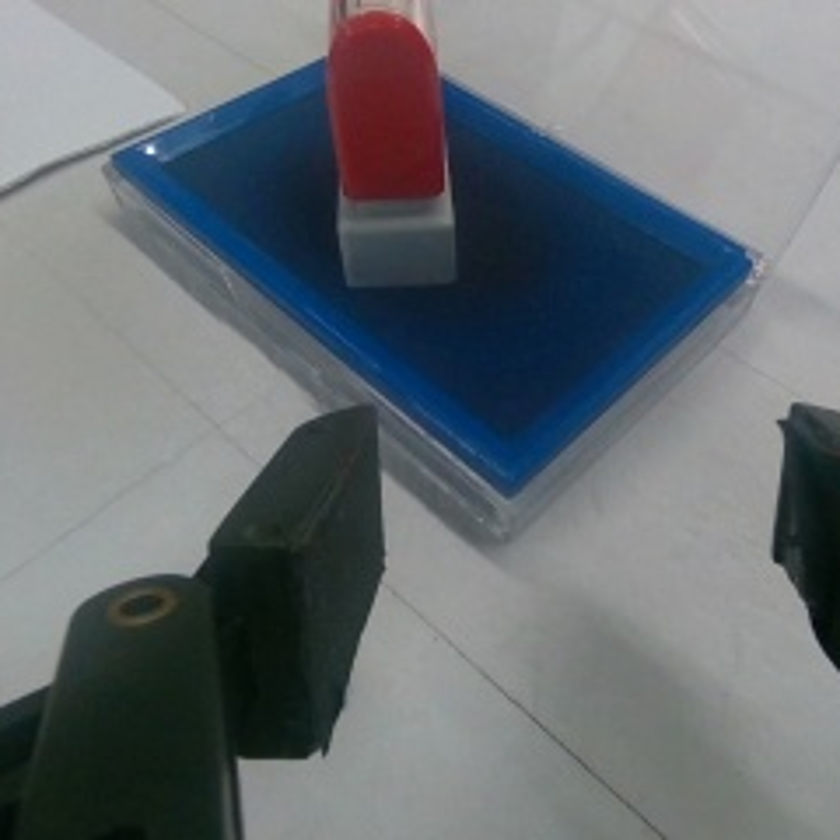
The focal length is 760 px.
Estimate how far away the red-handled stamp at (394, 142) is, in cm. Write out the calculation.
Actual span ≈ 2.1 cm
Endpoints: (334, 147), (445, 138)
Apparent span = sqrt((445 - 334)^2 + (147 - 138)^2) = 111 px
Depth = focal length * actual span / apparent span = 760 * 2.1 / 111 = 14.4 cm
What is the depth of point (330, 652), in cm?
7.7
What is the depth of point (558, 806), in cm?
11.9
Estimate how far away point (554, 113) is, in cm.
23.0
